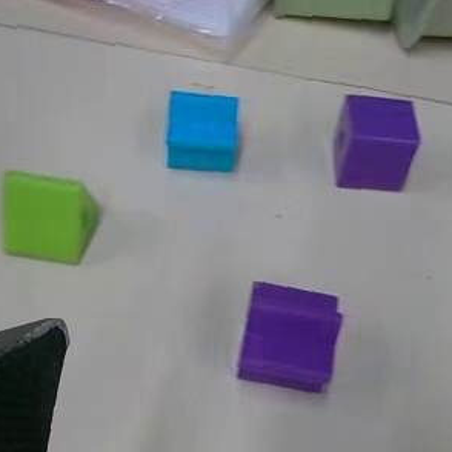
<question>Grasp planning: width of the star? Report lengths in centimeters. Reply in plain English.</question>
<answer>The estimated width of the star is 2.8 cm.</answer>
